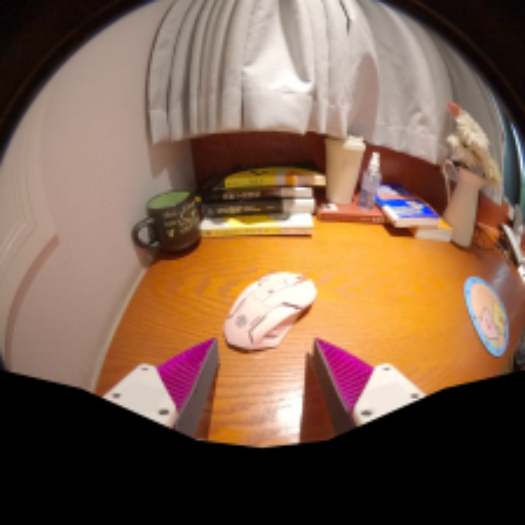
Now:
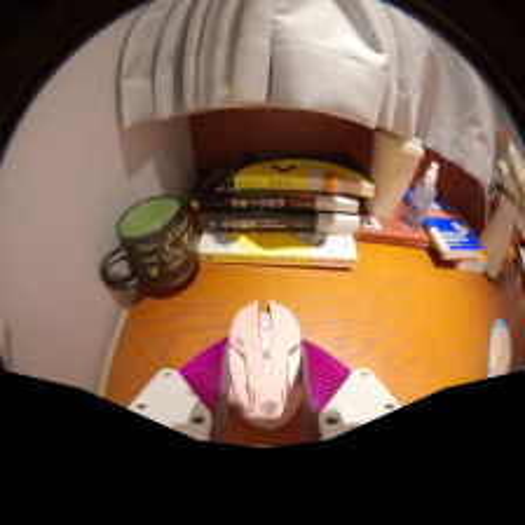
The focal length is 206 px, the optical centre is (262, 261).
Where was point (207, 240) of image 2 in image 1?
[206, 222]
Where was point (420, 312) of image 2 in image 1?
[373, 261]
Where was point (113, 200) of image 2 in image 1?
[144, 190]
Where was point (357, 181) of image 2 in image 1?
[311, 175]
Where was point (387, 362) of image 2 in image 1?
[342, 289]
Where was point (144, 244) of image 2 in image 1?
[167, 212]
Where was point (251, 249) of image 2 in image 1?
[237, 225]
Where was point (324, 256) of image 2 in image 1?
[288, 226]
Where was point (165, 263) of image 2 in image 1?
[179, 227]
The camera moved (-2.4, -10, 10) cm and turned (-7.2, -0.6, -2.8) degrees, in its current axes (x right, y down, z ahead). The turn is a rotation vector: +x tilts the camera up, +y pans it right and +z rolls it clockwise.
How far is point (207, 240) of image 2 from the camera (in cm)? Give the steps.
In image 1: (206, 222)
Lens distortion: small
Corrected for the turn = (206, 222) rotated by (7.2, 0.6, 2.8) degrees = (209, 192)
Shift in y = 192 - 240 = -48 px
Pixels from centre = 192 - 261 = -69 px
Depth = (focal length * move down - pixels from centre * move ahead) / shift = (206 * (-10) - (-69) * 10) / (-48) = (-2060 - (-690)) / (-48) = -1370 / (-48) = 28.5 cm
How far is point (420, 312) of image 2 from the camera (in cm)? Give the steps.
In image 1: (373, 261)
Lens distortion: too large to triangulate
Depth ~ 21.1 cm
